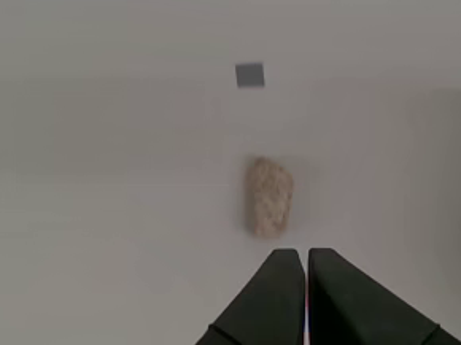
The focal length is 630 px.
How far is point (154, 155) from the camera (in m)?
0.478
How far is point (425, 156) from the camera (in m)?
0.493
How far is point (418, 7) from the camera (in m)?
0.549
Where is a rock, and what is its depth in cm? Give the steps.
Position in the image: (269, 182)
Opposite edges: (270, 159), (270, 237)
Size in the image = 237 - 159 = 78 px
Physical size ≈ 5.8 cm
Depth = focal length * physical size / size in the image = 630 * 5.8 / 78 = 46.8 cm
